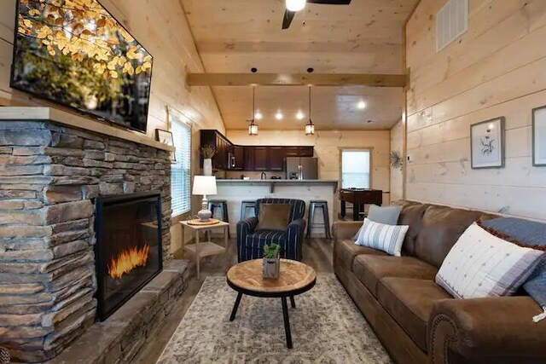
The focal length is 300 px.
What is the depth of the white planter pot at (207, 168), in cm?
534.2
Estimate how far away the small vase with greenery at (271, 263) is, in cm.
231.6
